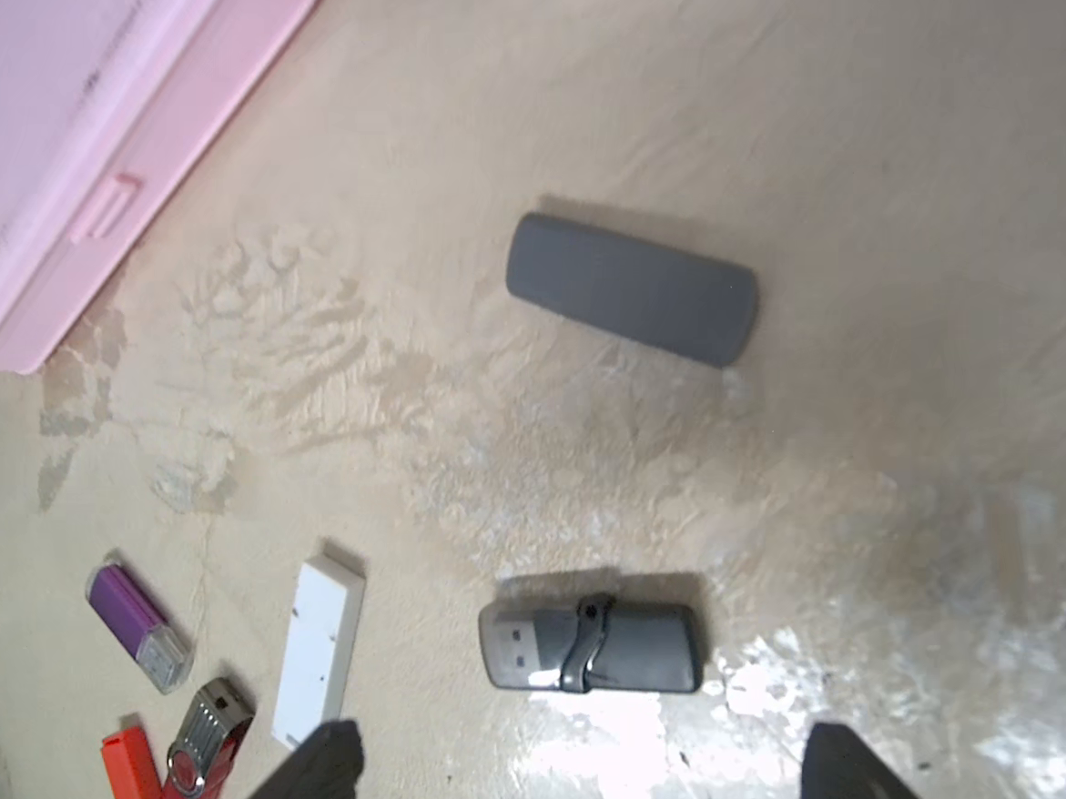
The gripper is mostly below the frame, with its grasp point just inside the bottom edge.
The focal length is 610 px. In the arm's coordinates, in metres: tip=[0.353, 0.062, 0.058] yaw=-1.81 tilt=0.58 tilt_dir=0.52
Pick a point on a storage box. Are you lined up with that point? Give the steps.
Storage box: at (114, 4)
Spot straight below the gripper: (664, 656)
Gap right in the picture ≈ -0.134 m
Gap up in the picture ≈ 0.141 m
Picture right, in the arm's axes = (cos(yaw), sin(yaw)) = (cos(-1.81), sin(-1.81)) = (-0.237, -0.972)
Picture up, in the arm's axes = (-sin(yaw), cos(yaw)) = (0.972, -0.237)
Move = gap right * picture right + gap up * picture up = -0.134 * (-0.237, -0.972) + 0.141 * (0.972, -0.237) = (0.169, 0.097) m
Goal = tip + move = (0.353, 0.062) + (0.169, 0.097) = (0.522, 0.159) m
Length of the move = sqrt(0.169^2 + 0.097^2) = 0.195 m
Lined up (within 0.02 m)? 0.195 >= 0.02, so no
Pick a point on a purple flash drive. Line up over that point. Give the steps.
Purple flash drive: at (120, 603)
Spot straight below the gripper: (664, 656)
Gap right in the picture ≈ -0.199 m
Gap up in the picture ≈ -0.020 m (measured in the arm's xy plane; from this camera angle, the point appears above the landing spot)
Picture right, in the arm's axes = (cos(yaw), sin(yaw)) = (cos(-1.81), sin(-1.81)) = (-0.237, -0.972)
Picture up, in the arm's axes = (-sin(yaw), cos(yaw)) = (0.972, -0.237)
Move = gap right * picture right + gap up * picture up = -0.199 * (-0.237, -0.972) + (-0.020) * (0.972, -0.237) = (0.028, 0.198) m
Goal = tip + move = (0.353, 0.062) + (0.028, 0.198) = (0.381, 0.260) m
Length of the move = sqrt(0.028^2 + 0.198^2) = 0.200 m
Lined up to begin with (within 0.02 m)? 0.200 >= 0.02, so no
